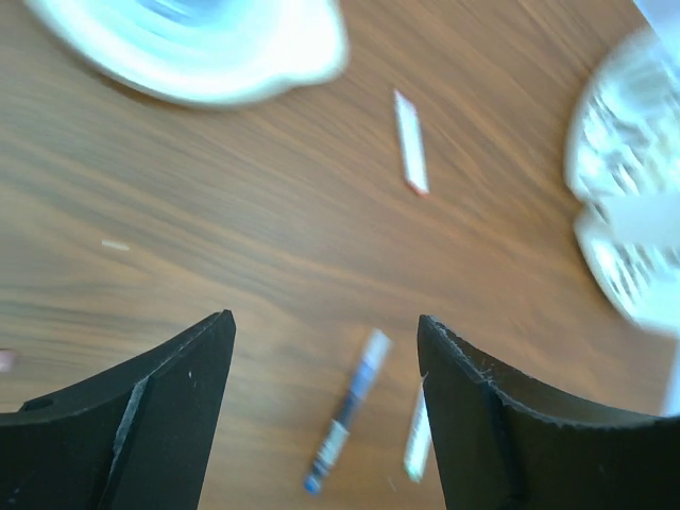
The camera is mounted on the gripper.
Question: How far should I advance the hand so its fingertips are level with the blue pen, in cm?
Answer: 10.4

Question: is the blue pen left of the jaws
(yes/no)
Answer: No.

